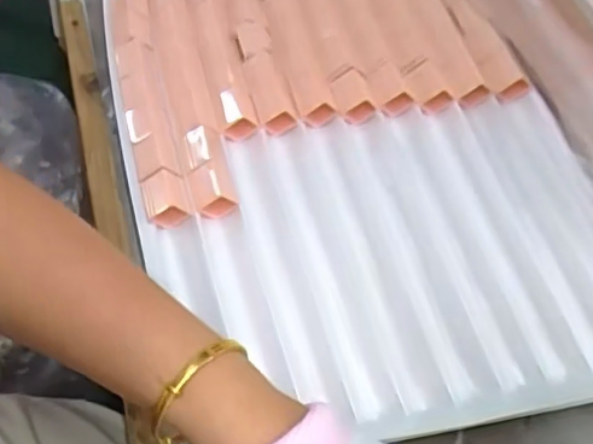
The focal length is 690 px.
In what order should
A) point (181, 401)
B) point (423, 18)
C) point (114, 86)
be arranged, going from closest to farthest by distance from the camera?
point (181, 401) → point (114, 86) → point (423, 18)

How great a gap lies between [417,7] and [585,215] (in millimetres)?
208

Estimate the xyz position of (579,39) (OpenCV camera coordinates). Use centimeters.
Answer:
(18.4, -12.2, 50.4)

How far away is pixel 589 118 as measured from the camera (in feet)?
1.672

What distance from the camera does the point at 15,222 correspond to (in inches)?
12.20

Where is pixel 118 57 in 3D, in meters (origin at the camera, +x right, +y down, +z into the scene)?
(-0.134, -0.125, 0.505)

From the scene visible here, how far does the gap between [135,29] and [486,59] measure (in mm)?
267

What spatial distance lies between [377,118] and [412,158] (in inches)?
1.52

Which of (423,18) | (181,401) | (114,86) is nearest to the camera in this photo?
(181,401)

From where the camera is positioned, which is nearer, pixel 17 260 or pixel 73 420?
pixel 17 260

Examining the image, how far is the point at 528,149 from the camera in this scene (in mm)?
524

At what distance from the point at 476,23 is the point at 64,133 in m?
0.422

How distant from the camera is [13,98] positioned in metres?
0.767

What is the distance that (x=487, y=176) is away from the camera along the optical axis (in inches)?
20.27

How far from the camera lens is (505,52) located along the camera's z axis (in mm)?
549

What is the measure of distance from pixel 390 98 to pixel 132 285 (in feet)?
0.920

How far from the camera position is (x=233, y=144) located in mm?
492

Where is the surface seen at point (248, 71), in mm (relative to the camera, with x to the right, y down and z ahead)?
(-38, -113, 519)

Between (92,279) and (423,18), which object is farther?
(423,18)

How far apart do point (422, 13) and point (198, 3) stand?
0.591 ft

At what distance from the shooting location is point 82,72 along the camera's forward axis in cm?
51.5

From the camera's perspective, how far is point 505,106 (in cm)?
54.4
